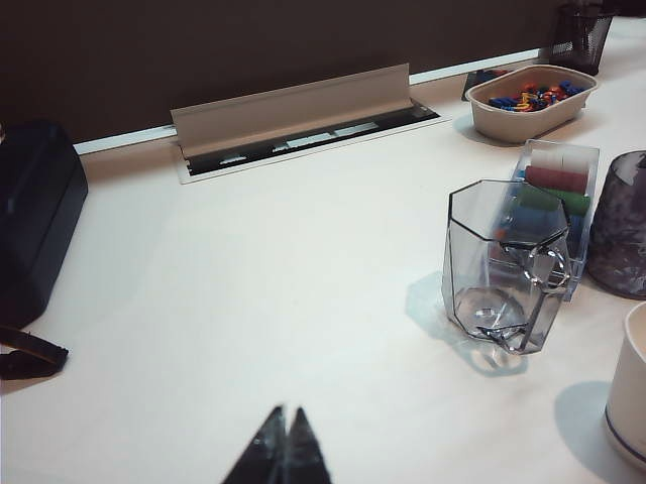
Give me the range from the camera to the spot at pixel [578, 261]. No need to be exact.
Somewhere near 37 cm.

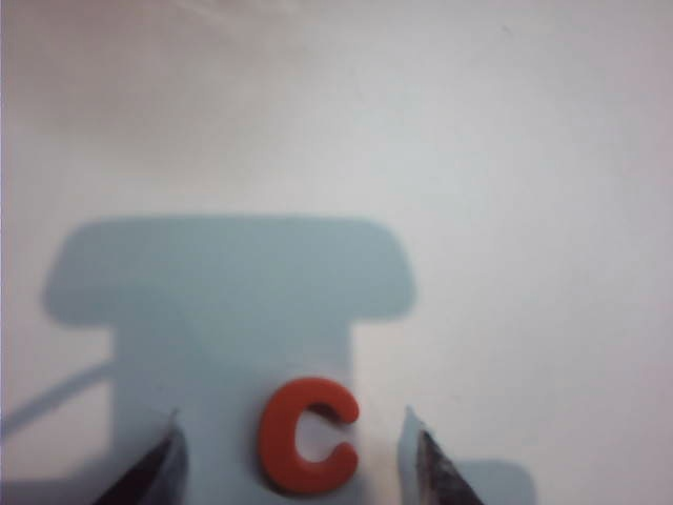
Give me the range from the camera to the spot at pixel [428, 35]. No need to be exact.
Somewhere near 13 cm.

